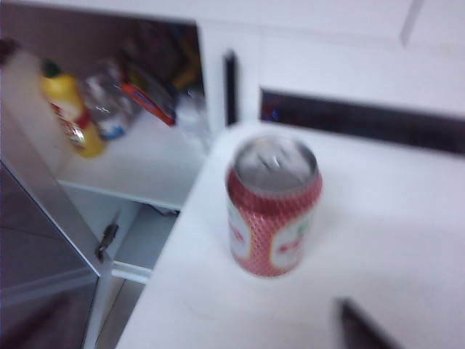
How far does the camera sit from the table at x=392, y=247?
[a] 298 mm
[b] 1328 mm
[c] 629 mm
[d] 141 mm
[a] 298 mm

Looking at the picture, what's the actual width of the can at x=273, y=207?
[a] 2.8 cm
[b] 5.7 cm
[b] 5.7 cm

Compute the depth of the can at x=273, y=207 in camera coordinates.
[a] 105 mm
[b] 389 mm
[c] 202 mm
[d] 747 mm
[c] 202 mm

